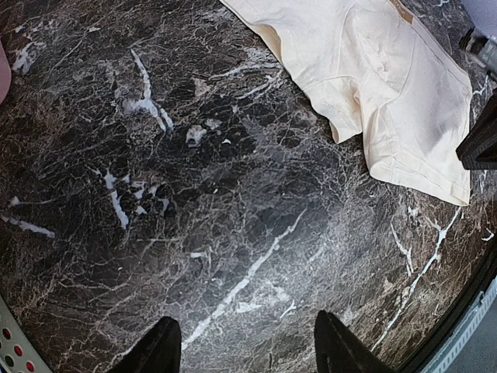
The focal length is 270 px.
Query: Would pulling the underwear at x=371, y=70 to the right bring it closer to the centre of the photo?
A: yes
B: no
Result: B
Query: Would it be wrong to say the underwear at x=371, y=70 is in the right half of the picture?
A: yes
B: no
Result: B
Query: If the photo were rotated 180 degrees, which side would the small tan label at x=406, y=15 end up on, left or right?
A: right
B: left
Result: B
